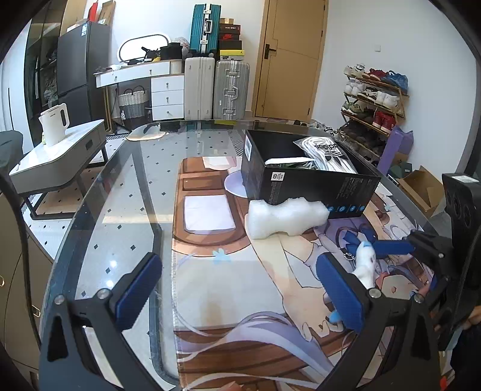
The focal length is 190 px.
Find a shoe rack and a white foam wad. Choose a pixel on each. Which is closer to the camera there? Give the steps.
Shoe rack: pixel (376, 102), depth ≈ 109.2 cm
White foam wad: pixel (286, 218), depth ≈ 18.3 cm
Depths: 18.3 < 109.2
Answer: white foam wad
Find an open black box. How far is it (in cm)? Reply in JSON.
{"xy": [310, 183], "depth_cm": 18.9}
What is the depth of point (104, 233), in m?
0.181
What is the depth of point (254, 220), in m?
0.179
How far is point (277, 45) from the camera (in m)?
1.721
